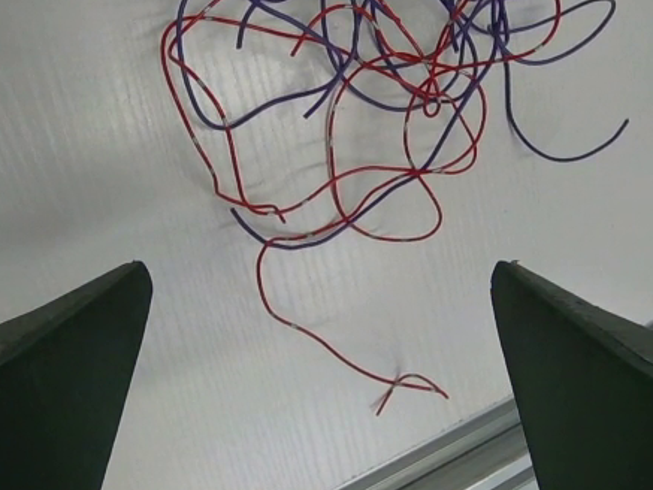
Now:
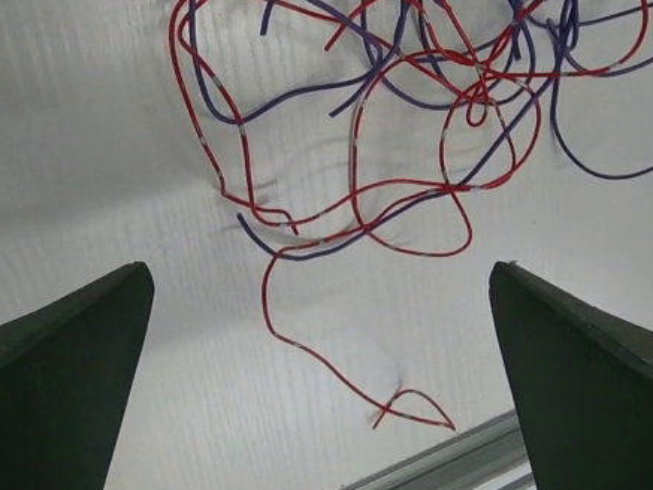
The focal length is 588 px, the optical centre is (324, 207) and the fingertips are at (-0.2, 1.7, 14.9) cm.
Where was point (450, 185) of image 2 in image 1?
[416, 170]
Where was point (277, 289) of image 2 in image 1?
[271, 276]
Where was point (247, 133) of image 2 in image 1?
[234, 138]
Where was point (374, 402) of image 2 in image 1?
[378, 383]
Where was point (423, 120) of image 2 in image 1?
[388, 120]
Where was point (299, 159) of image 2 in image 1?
[282, 160]
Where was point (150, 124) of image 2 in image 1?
[150, 135]
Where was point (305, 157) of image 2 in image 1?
[287, 158]
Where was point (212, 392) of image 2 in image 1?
[222, 380]
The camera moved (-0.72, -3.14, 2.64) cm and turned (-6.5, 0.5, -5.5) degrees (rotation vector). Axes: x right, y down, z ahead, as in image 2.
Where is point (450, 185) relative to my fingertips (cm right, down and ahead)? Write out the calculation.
In image 1: (416, 170)
Lens distortion: small
Corrected for the turn = (416, 170) rotated by (6.5, -0.5, 5.5) degrees = (418, 111)
Disparity in y = 111 - 185 = -74 px
Pixels from centre = 111 - 207 = -96 px
Depth = (focal length · move down - pixels from centre · move ahead) / disparity = (588 · (-3.14) - (-96) · 2.64) / (-74) = (-1846.32 - (-253.44)) / (-74) = -1592.88 / (-74) = 21.5 cm
Right of the camera = (x - centre x) · depth / focal length = (450 - 324) · 21.5 / 588 = 4.6 cm
Down from the camera = (y - centre y) · depth / focal length = (185 - 207) · 21.5 / 588 = -0.8 cm
Offset = (right, down, depth) - fingertips = (4.6, -0.8, 21.5) - (-0.2, 1.7, 14.9) = (4.8, -2.5, 6.6) cm
Between the fingers? no
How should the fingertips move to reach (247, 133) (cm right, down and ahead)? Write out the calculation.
In image 1: (234, 138)
Lens distortion: small
Corrected for the turn = (234, 138) rotated by (6.5, -0.5, 5.5) degrees = (237, 60)
Disparity in y = 60 - 133 = -73 px
Pixels from centre = 60 - 207 = -147 px
Depth = (focal length · move down - pixels from centre · move ahead) / disparity = (588 · (-3.14) - (-147) · 2.64) / (-73) = (-1846.32 - (-388.08)) / (-73) = -1458.24 / (-73) = 20.0 cm
Right of the camera = (x - centre x) · depth / focal length = (247 - 324) · 20.0 / 588 = -2.6 cm
Down from the camera = (y - centre y) · depth / focal length = (133 - 207) · 20.0 / 588 = -2.5 cm
Offset = (right, down, depth) - fingertips = (-2.6, -2.5, 20.0) - (-0.2, 1.7, 14.9) = (-2.4, -4.2, 5.1) cm
Between the fingers? no
